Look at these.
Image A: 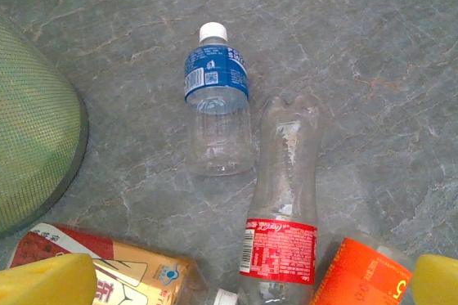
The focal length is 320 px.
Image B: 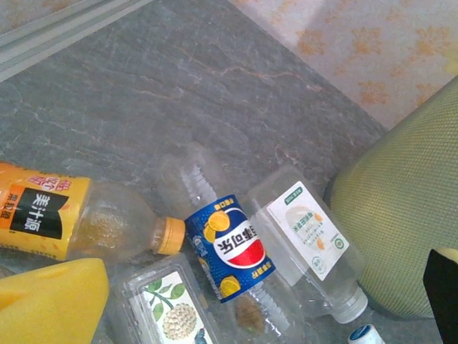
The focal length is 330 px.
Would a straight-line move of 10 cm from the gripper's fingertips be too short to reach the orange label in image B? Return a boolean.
true

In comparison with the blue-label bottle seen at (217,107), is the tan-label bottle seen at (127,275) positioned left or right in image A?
left

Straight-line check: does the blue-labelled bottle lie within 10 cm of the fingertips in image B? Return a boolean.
false

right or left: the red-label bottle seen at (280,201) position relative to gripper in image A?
right

